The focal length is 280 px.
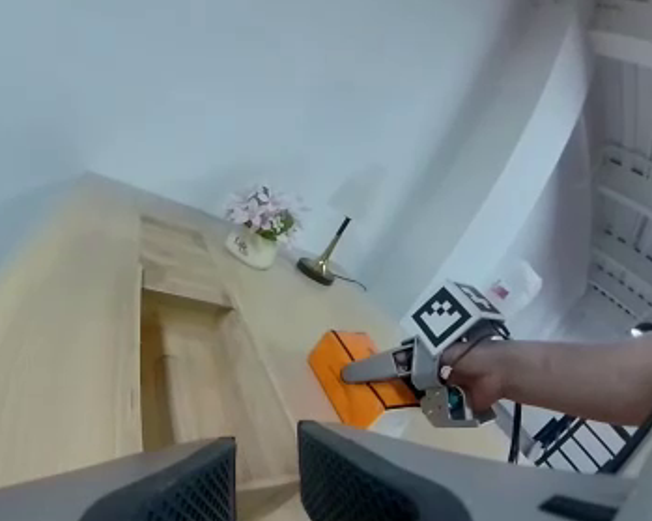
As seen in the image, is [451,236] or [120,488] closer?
[120,488]

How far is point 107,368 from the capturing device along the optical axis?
0.640ft

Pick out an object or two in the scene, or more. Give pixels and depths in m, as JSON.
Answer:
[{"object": "container", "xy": [262, 380], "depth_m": 0.227}, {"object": "tissue pack", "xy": [335, 385], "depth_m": 0.377}]

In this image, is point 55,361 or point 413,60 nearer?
point 55,361

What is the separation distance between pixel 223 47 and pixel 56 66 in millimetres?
456

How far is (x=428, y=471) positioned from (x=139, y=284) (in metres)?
0.254

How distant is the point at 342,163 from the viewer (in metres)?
1.057

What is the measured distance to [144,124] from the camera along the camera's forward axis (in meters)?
0.652

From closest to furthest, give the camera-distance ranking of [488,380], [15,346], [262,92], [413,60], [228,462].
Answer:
[228,462], [15,346], [488,380], [262,92], [413,60]

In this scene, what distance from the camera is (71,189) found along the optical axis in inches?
18.58

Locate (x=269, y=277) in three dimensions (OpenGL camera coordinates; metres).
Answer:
(-0.135, -0.040, -0.675)

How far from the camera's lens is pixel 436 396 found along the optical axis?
292 millimetres

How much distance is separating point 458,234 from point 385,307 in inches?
18.75

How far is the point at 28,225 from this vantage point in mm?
553

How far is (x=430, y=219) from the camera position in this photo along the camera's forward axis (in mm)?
1355

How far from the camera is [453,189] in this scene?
4.373ft

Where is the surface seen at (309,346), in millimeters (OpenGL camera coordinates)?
(-27, -150, -479)

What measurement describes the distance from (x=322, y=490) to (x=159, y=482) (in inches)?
2.43
